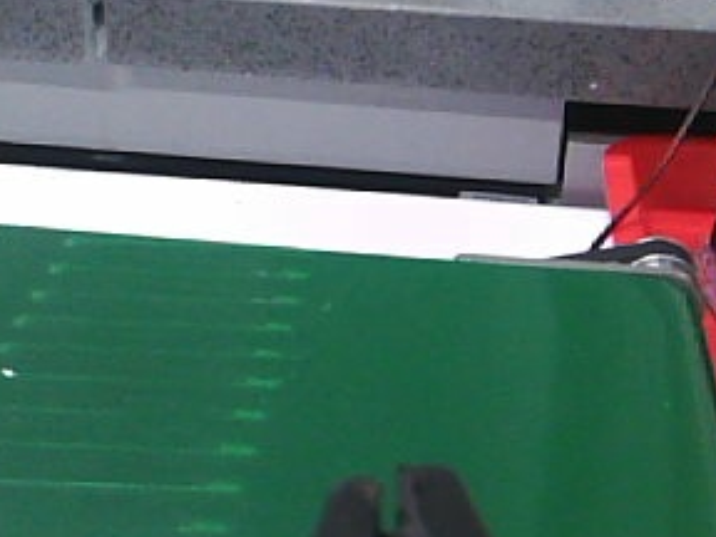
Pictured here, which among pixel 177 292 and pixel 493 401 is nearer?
pixel 493 401

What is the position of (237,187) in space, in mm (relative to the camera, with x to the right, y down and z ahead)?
(-59, -40, 600)

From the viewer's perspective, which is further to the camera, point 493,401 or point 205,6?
point 205,6

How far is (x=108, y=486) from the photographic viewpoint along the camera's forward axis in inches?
11.45

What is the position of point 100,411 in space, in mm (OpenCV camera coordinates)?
(-66, 37, 317)

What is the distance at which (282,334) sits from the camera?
0.35 metres

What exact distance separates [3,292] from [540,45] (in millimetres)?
279

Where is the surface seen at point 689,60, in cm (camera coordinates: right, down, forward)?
(14.8, -9.2, 54.0)

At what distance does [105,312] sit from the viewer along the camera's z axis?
359 millimetres

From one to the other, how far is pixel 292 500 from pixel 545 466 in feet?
0.21

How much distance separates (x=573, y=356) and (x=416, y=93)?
254 millimetres

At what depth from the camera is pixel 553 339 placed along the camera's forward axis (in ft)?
1.16

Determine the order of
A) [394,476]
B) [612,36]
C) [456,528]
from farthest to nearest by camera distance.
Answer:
1. [612,36]
2. [394,476]
3. [456,528]

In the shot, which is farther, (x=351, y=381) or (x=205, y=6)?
(x=205, y=6)

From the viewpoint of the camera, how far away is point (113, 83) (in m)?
0.59

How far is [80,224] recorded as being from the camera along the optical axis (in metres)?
0.56

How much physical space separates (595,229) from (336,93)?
0.14 m

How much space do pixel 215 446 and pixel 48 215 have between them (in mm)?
296

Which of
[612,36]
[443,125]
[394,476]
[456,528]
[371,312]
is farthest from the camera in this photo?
[443,125]

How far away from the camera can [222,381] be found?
0.33 metres

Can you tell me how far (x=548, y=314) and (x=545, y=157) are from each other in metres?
0.24

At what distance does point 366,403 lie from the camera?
32.4 centimetres

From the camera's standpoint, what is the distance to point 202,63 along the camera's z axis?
570 mm
